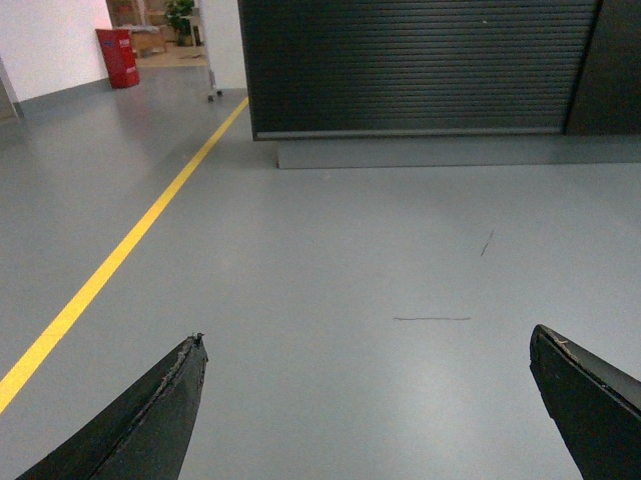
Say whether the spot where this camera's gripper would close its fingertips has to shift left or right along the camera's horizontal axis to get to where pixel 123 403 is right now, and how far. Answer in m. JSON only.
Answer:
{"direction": "left", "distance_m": 0.048}

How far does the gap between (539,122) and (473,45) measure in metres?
0.437

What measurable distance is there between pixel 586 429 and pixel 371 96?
1.667 m

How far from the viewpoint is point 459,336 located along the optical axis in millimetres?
910

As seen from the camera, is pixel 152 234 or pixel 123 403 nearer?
pixel 123 403

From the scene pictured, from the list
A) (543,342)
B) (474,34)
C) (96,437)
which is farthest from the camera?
(474,34)

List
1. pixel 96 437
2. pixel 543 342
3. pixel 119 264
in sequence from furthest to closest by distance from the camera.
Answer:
pixel 119 264 > pixel 543 342 > pixel 96 437

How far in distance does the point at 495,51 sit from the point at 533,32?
14.8cm

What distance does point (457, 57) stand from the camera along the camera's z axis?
1.549 m

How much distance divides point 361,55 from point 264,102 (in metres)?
0.419

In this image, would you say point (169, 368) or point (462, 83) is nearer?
point (169, 368)

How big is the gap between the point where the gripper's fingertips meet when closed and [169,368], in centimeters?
4.5

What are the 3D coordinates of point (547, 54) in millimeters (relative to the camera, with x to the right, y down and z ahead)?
(845, -756, 1552)

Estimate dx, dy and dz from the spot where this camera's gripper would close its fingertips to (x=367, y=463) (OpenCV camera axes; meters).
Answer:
(0.054, 0.335, 0.567)

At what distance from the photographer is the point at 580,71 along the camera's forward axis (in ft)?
5.192

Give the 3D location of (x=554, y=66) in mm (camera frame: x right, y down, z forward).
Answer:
(884, -719, 1573)

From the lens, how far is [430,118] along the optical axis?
1.658 m

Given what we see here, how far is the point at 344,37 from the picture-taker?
1.510 meters

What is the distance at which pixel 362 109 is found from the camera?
1.638 metres

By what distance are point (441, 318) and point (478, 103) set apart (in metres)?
1.068

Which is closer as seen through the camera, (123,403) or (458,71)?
(123,403)

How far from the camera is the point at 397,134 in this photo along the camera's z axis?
1.692 meters

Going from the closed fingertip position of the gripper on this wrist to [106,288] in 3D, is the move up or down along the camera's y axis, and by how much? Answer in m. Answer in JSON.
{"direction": "down", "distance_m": 0.084}

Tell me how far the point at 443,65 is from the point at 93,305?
4.771 ft

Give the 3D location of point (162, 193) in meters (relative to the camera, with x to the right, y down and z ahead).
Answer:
(-0.675, -0.227, 1.639)

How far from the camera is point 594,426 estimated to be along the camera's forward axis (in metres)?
0.079

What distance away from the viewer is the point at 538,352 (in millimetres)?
96
